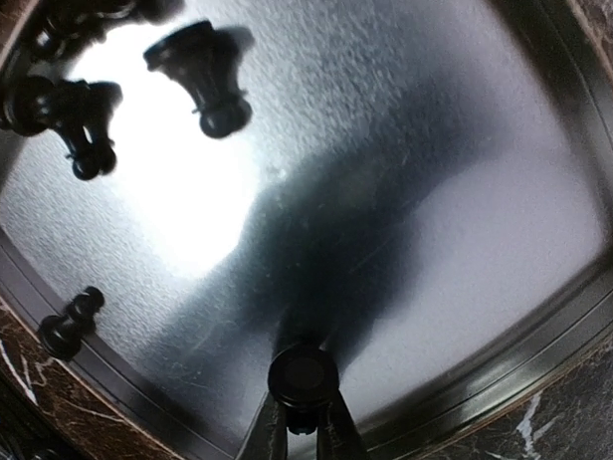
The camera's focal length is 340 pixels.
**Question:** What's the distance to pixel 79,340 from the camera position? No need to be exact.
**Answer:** 91mm

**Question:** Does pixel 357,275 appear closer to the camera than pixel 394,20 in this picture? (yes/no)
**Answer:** no

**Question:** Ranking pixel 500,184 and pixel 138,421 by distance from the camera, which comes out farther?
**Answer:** pixel 138,421

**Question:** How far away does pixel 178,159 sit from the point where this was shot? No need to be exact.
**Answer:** 75mm

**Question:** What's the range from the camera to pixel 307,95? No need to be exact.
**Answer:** 69mm

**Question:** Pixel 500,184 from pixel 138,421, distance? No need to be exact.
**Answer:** 132mm

